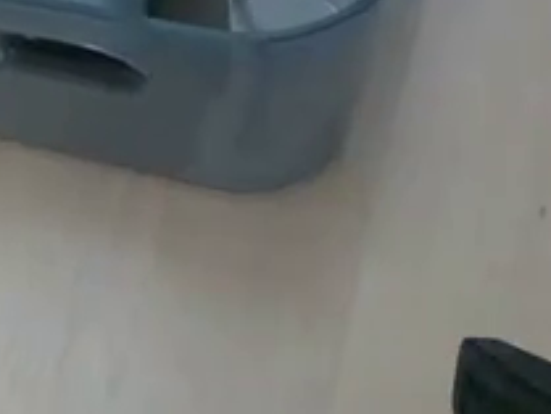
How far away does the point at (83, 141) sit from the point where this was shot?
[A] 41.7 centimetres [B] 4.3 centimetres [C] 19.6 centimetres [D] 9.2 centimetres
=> C
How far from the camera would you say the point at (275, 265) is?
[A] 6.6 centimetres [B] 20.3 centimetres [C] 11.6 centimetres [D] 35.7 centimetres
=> B
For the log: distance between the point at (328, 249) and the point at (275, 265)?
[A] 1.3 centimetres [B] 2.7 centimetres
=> A
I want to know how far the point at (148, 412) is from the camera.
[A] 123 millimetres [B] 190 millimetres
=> B
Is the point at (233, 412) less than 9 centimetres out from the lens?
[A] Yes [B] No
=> B
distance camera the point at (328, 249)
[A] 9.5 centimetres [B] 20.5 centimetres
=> B
